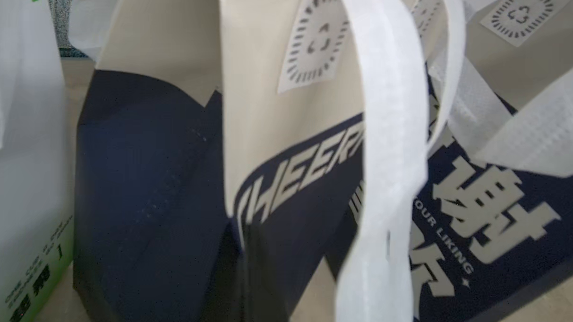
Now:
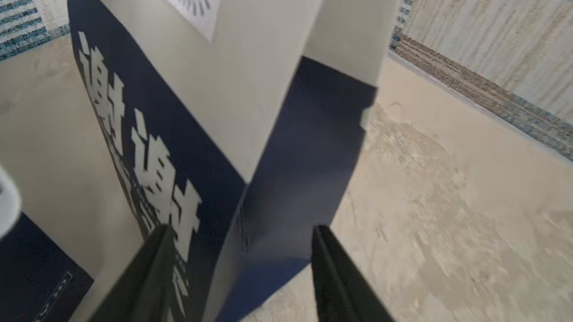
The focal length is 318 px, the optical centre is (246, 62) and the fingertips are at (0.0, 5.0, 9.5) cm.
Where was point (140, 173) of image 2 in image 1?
[446, 190]
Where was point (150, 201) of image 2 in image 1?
[449, 213]
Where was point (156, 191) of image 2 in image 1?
[470, 205]
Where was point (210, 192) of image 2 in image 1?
out of view
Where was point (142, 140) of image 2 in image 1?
[473, 166]
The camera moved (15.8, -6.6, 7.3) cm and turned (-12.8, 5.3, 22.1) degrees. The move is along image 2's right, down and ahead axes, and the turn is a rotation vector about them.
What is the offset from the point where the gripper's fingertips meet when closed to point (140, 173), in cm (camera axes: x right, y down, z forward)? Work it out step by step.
Match in image 1: (446, 190)
Lens distortion: small
With the camera's turn undone = (446, 190) rotated by (12.8, -5.3, -22.1) degrees = (419, 40)
Parallax in x = 419 - 140 = 279 px
Pixels from centre = 419 - 246 = 173 px
Depth = (focal length * move right - pixels from centre * move ahead) / parallax = (318 * 15.8 - 173 * 7.3) / 279 = (5024.4 - 1262.9) / 279 = 3761.5 / 279 = 13.5 cm
Right of the camera: about -4.5 cm
Down from the camera: about 4.5 cm
From the fingertips = (right, down, depth) - fingertips = (-4.5, 4.5, 13.5) - (0.0, 5.0, 9.5) = (-4.5, -0.5, 4.0) cm
Between the fingers? no
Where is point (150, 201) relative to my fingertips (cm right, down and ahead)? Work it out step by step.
Match in image 1: (449, 213)
Lens distortion: small
With the camera's turn undone = (449, 213) rotated by (12.8, -5.3, -22.1) degrees = (426, 58)
Parallax in x = 426 - 150 = 276 px
Pixels from centre = 426 - 246 = 180 px
Depth = (focal length * move right - pixels from centre * move ahead) / parallax = (318 * 15.8 - 180 * 7.3) / 276 = (5024.4 - 1314) / 276 = 3710.4 / 276 = 13.4 cm
Right of the camera: about -4.0 cm
Down from the camera: about 5.5 cm
From the fingertips = (right, down, depth) - fingertips = (-4.0, 5.5, 13.4) - (0.0, 5.0, 9.5) = (-4.0, 0.5, 3.9) cm
Between the fingers? no
